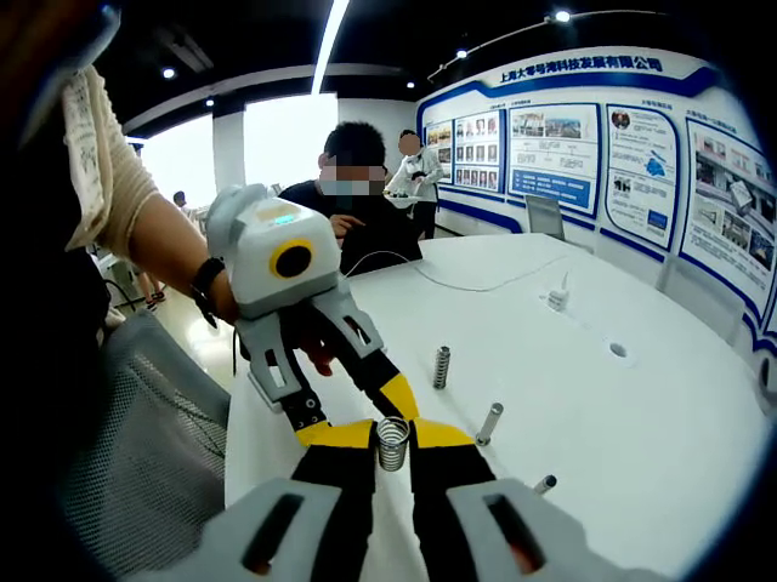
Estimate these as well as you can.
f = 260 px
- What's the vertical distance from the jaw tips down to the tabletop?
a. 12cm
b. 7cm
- a
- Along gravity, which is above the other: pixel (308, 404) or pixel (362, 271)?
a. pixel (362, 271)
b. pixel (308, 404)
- b
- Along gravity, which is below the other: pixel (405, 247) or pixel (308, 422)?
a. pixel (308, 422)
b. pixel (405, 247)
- b
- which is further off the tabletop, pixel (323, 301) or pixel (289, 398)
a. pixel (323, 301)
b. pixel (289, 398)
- a
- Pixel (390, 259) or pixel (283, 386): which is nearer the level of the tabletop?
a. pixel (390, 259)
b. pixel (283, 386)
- a
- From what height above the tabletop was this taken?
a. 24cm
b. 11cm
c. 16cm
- a
